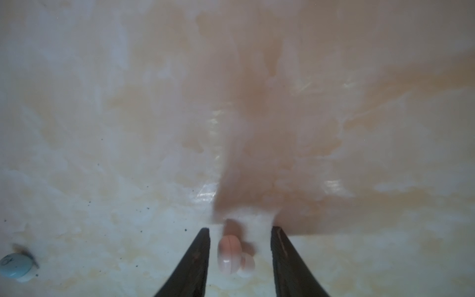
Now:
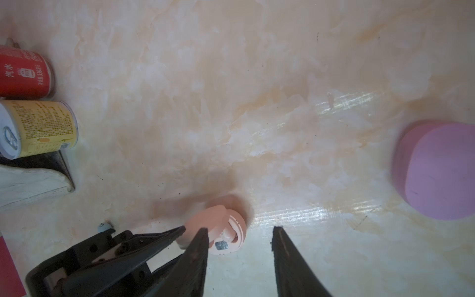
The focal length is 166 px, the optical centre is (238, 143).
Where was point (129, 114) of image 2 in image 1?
[58, 45]
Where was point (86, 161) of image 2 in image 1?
out of view
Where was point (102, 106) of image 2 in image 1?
out of view
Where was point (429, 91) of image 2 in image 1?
out of view
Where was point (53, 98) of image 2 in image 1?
out of view
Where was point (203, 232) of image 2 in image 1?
on the gripper
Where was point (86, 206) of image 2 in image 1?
out of view
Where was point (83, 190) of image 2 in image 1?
out of view
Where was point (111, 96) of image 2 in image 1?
out of view
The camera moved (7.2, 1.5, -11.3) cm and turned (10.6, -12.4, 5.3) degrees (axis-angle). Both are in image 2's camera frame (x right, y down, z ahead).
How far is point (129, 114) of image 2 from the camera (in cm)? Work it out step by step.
Same point in image 1: (58, 45)
Lens distortion: small, but non-square pixels can throw off triangulation
Depth ≈ 22.3 cm
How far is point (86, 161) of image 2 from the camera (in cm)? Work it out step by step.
Same point in image 1: out of view, so can't triangulate
Depth ≈ 27.2 cm
